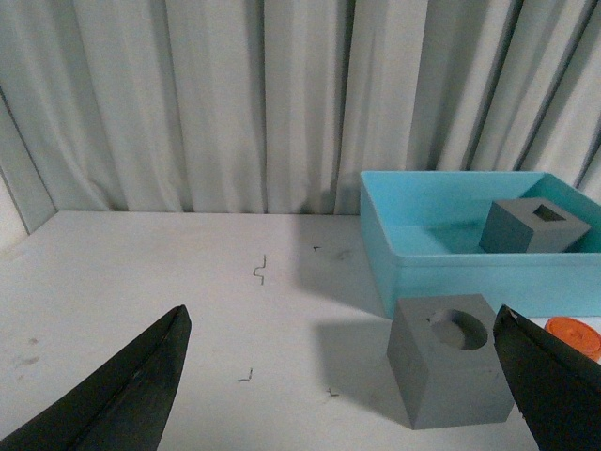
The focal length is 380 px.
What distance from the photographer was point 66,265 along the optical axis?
0.548 m

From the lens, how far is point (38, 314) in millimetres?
466

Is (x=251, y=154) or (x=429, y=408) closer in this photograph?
(x=429, y=408)

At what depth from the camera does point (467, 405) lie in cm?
32.8

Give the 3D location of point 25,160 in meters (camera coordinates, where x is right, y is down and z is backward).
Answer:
(-0.454, -0.117, -0.613)

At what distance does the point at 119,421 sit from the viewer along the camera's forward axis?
0.225ft

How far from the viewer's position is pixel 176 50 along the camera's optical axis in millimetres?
515

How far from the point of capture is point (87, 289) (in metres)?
0.506

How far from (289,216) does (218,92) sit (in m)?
0.242

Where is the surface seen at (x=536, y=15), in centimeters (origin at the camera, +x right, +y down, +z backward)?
(31.6, -28.8, -49.7)

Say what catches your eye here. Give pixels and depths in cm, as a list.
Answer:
- gray cube (535,225): 49.3 cm
- round-recess cube (452,371): 30.0 cm

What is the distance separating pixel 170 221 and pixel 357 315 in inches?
14.69

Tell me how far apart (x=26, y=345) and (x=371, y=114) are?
533 millimetres

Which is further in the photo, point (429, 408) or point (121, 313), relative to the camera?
point (121, 313)

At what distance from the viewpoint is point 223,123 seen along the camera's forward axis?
1.875 ft

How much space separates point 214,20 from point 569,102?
52.8cm

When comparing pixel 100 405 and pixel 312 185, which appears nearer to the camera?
pixel 100 405

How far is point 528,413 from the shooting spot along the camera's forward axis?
0.087 meters
